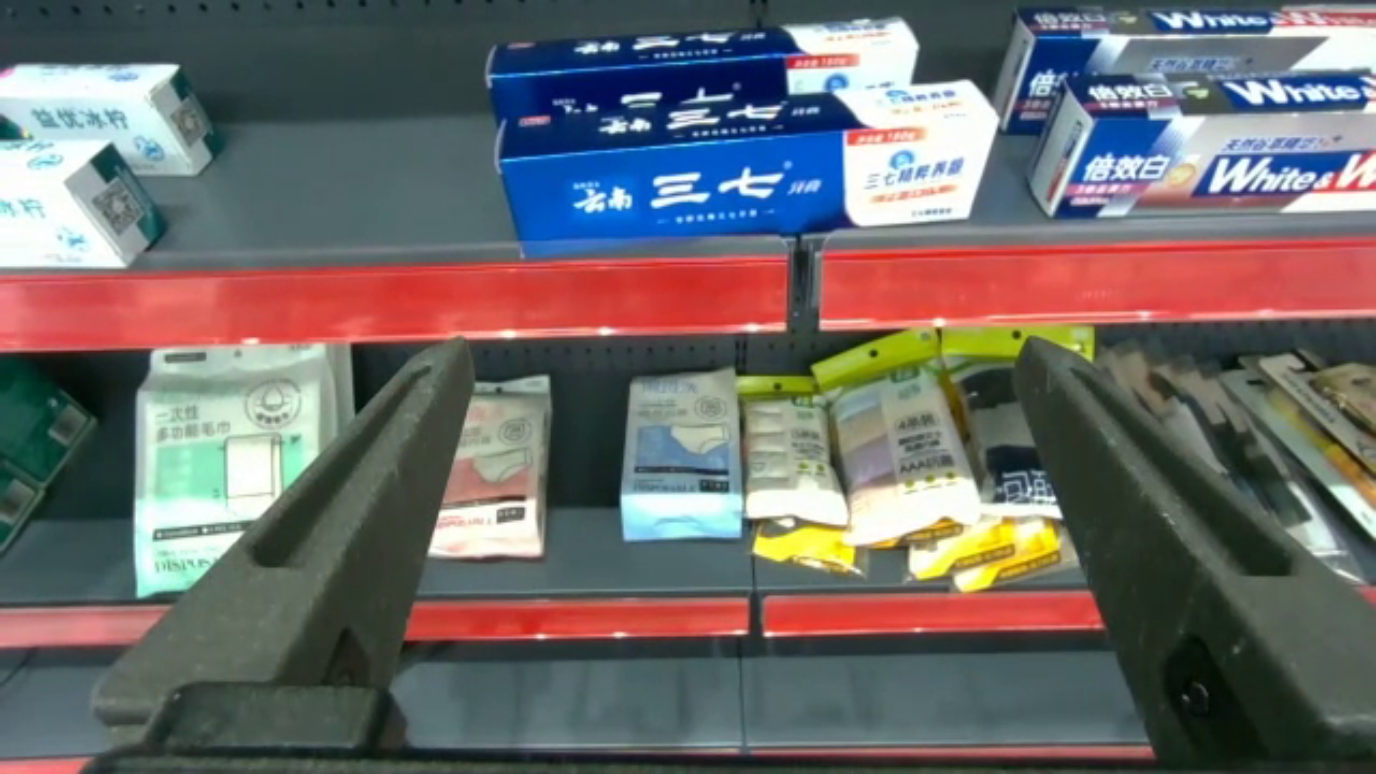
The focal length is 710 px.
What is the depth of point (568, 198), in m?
0.306
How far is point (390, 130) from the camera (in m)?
0.419
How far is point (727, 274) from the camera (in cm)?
32.7
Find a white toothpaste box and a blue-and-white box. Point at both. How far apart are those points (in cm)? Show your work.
White toothpaste box: at (78, 213), depth ≈ 31.5 cm
Blue-and-white box: at (856, 158), depth ≈ 30.3 cm
Offset across the image ≈ 34.8 cm
Depth offset = 31.5 - 30.3 = 1.2 cm
Distance = √(offset across the image² + depth offset²) = √(34.8² + 1.2²) = 34.8 cm
